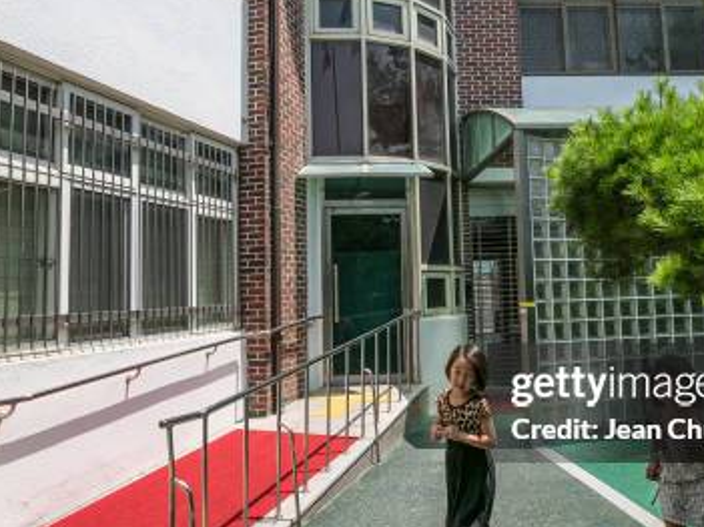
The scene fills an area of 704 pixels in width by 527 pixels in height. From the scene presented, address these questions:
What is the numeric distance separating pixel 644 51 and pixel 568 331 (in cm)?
647

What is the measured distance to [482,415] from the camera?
11.1 ft

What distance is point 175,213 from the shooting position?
5.95 metres

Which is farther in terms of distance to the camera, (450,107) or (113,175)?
(450,107)

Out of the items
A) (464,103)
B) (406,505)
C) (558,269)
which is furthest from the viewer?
(464,103)

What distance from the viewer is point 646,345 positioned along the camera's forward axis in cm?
657

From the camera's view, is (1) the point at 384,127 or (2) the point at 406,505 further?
(1) the point at 384,127

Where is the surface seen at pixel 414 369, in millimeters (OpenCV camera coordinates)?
(787, 1334, 7902)

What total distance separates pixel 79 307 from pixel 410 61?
5633 millimetres

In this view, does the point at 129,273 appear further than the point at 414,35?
No

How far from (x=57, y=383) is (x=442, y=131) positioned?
20.9 ft

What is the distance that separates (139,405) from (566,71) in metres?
8.59

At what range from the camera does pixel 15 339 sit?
4.24 m

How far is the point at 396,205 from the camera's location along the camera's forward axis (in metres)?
8.30

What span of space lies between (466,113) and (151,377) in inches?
254

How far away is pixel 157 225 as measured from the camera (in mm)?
5674

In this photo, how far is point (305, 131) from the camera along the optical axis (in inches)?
322

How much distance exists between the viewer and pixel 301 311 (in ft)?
25.2

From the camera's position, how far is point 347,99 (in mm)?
8300

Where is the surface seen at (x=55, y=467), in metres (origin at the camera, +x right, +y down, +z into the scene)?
(-1.97, 1.36, 4.28)

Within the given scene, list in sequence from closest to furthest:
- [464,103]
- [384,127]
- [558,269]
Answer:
1. [558,269]
2. [384,127]
3. [464,103]

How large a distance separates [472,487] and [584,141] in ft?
6.74

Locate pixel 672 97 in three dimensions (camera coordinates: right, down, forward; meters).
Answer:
(1.64, -0.85, 3.16)
